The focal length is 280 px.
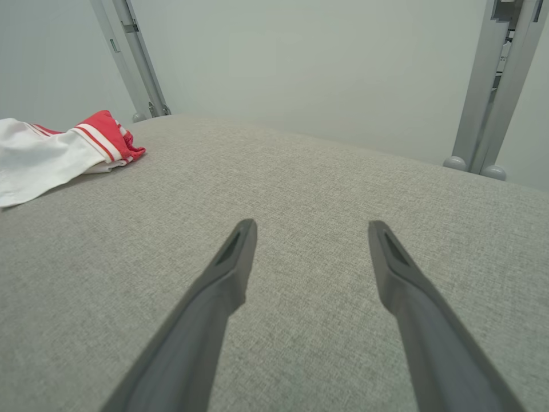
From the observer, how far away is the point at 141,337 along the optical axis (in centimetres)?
16.0

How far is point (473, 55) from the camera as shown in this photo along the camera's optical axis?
0.408m

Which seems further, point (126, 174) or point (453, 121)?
point (453, 121)

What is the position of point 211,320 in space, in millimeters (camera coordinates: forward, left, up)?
(71, 15, -28)

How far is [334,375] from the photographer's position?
0.413 ft

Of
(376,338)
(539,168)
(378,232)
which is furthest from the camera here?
(539,168)

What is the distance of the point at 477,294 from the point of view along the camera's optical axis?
143 mm

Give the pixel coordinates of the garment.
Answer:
(28, 158)

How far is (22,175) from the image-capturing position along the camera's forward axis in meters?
0.324

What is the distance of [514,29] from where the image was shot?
362 mm

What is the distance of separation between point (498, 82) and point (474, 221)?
1.195ft

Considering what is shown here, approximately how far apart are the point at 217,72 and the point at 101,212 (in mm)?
649

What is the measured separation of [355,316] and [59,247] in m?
0.234

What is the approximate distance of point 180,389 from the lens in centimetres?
5.6

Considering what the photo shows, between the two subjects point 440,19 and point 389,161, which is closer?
point 389,161

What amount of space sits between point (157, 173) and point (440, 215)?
277mm

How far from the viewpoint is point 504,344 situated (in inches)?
4.77

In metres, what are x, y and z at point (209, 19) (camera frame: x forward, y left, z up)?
(0.714, 0.162, 0.465)
